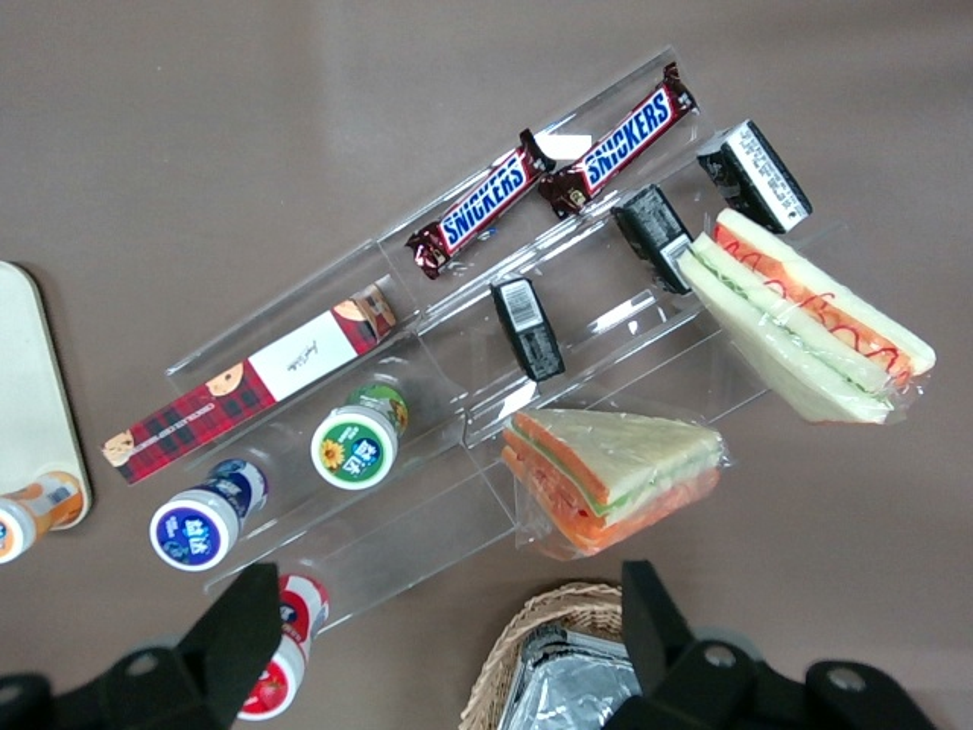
1. to point at the sandwich at (836, 358) how must the gripper move in left right and up down
Answer in millimetres. Format: JSON Use signs: + is left and down.
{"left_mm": -188, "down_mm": -38}
2. how much further forward from the gripper tips to the sandwich at (836, 358)
Answer in millimetres. Format: JSON
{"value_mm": 156}
